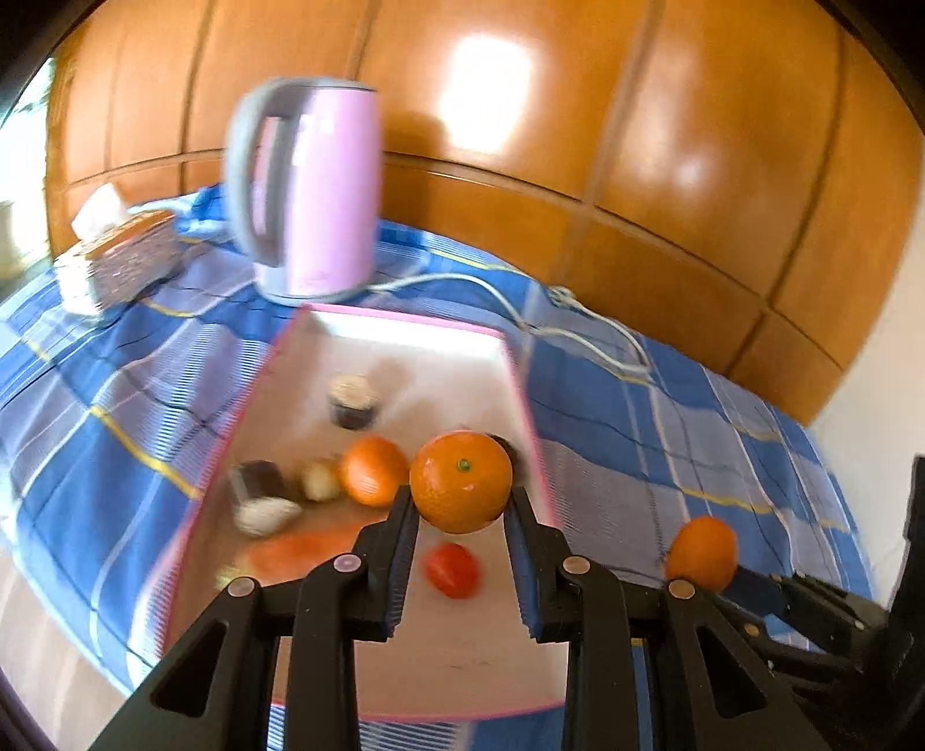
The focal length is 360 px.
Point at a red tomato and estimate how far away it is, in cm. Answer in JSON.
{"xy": [454, 572], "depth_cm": 15.8}
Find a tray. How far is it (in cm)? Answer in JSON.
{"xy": [457, 658], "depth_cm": 14.1}
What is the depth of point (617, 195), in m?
0.41
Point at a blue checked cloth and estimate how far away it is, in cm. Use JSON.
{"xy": [657, 465], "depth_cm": 29.9}
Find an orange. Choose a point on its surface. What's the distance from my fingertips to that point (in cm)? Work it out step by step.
Where the fingertips would meet: at (458, 493), depth ≈ 13.1 cm
Orange: at (461, 475), depth ≈ 9.9 cm
Forward = object depth − fingertip depth = 9.9 − 13.1 = -3.2 cm
Right of the fingertips ≈ 0.1 cm
Down from the fingertips ≈ -1.4 cm
Straight-line distance = √(forward² + right² + down²) = √((-3.2)² + 0.1² + (-1.4)²) = 3.5 cm
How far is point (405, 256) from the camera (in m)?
0.50
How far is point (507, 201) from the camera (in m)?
0.45
